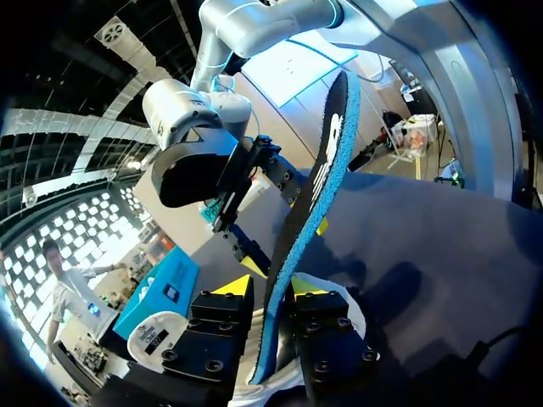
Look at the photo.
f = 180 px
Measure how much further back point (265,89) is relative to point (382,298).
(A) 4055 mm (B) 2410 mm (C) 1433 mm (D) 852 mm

C

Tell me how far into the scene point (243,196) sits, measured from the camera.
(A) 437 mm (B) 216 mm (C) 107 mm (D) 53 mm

B

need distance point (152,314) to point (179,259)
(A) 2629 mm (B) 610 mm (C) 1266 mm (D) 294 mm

D

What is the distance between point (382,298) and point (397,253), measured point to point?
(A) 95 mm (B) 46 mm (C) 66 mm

C

